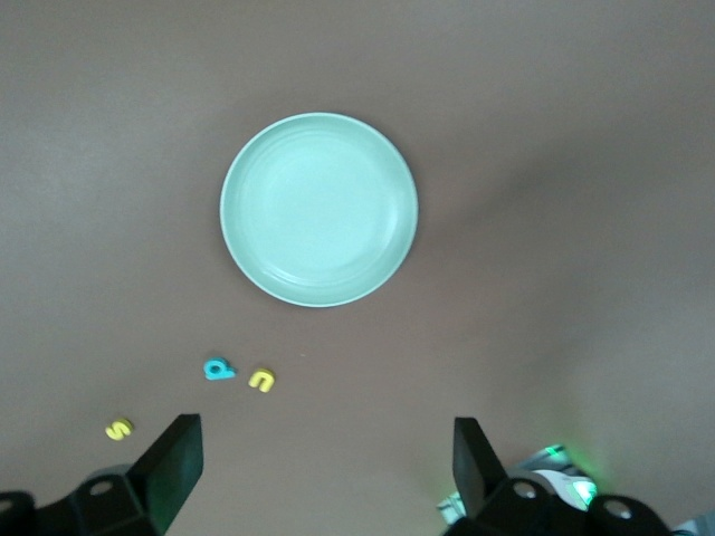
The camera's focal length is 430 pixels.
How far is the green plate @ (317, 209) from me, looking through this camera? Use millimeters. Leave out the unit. 458
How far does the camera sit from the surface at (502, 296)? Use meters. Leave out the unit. 0.519
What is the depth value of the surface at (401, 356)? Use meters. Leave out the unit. 0.528
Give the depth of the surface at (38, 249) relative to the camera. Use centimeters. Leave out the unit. 44.0
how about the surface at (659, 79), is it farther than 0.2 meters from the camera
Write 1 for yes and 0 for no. 1
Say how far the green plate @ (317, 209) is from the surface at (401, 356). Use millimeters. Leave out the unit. 207
